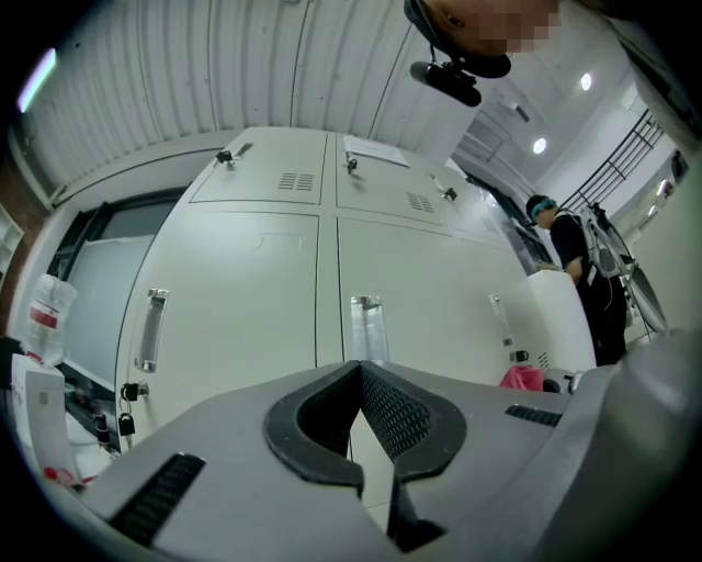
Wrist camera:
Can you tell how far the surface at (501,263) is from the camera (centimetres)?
approx. 36.3 cm

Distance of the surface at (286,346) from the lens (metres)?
approx. 0.170 m

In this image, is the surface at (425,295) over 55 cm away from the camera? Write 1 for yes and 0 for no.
0

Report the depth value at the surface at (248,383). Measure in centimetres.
approx. 14.1 cm

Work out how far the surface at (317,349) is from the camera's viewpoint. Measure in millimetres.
approx. 177 mm

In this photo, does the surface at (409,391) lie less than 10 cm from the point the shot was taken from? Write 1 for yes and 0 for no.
1

